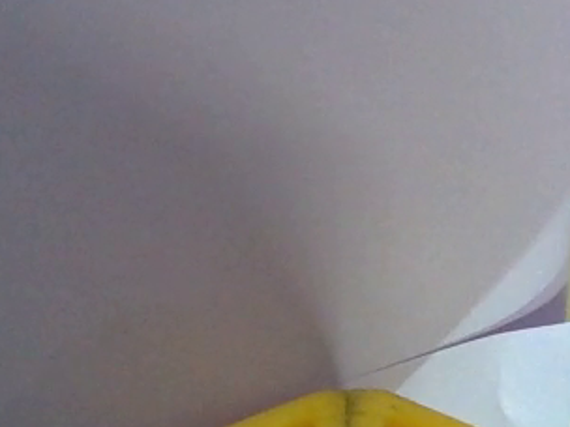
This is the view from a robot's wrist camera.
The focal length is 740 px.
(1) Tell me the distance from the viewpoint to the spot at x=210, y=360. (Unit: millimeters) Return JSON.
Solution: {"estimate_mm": 83}
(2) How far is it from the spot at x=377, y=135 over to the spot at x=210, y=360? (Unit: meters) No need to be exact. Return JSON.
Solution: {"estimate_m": 0.03}
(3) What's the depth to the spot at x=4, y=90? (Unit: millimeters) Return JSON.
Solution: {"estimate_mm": 63}
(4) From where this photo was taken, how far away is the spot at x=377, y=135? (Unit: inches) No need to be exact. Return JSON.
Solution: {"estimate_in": 4}
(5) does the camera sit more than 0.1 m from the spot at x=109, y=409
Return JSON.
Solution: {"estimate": false}
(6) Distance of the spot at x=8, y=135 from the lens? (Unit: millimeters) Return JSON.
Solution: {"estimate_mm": 64}
